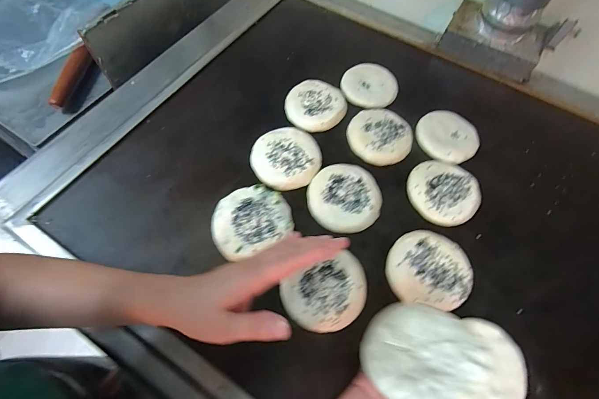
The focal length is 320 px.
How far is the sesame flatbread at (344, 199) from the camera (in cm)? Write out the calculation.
Edges: (306, 200), (382, 200)
Physical size ≈ 12.5 cm
Size in the image = 382 − 306 = 76 px
Distance from the camera = focal length × physical size ÷ size in the image = 320 × 12.5 ÷ 76 = 52.6 cm
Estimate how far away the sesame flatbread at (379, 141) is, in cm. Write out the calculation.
Edges: (346, 137), (413, 137)
Physical size ≈ 12.5 cm
Size in the image = 413 − 346 = 67 px
Distance from the camera = focal length × physical size ÷ size in the image = 320 × 12.5 ÷ 67 = 59.7 cm
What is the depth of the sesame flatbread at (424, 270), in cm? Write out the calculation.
Edges: (385, 270), (473, 270)
Physical size ≈ 13.2 cm
Size in the image = 473 − 385 = 88 px
Distance from the camera = focal length × physical size ÷ size in the image = 320 × 13.2 ÷ 88 = 48.0 cm
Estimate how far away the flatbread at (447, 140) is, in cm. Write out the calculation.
Edges: (415, 137), (479, 137)
Physical size ≈ 12.2 cm
Size in the image = 479 − 415 = 64 px
Distance from the camera = focal length × physical size ÷ size in the image = 320 × 12.2 ÷ 64 = 61.0 cm
